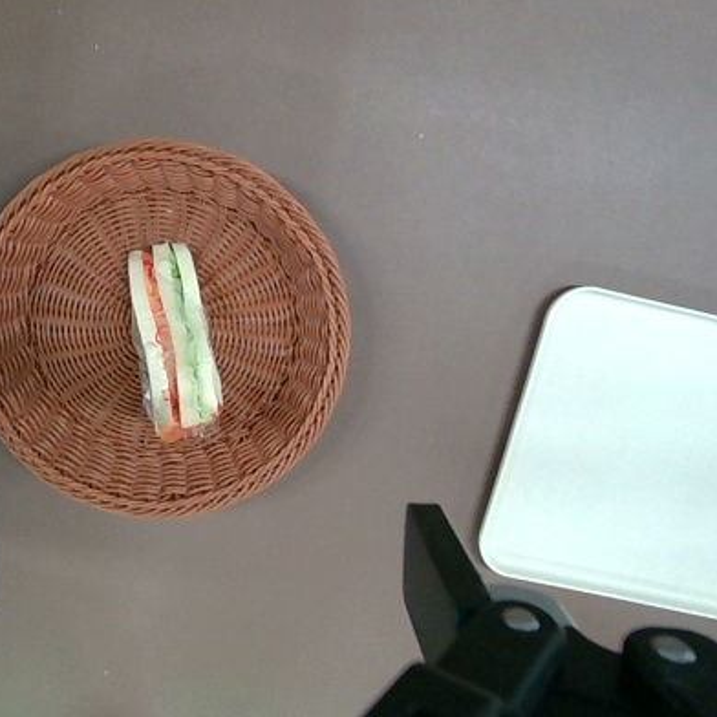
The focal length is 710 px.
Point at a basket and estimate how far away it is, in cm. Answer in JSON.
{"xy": [42, 390], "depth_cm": 58.5}
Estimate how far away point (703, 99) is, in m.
0.571
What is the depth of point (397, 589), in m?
0.630
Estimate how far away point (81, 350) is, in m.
0.584
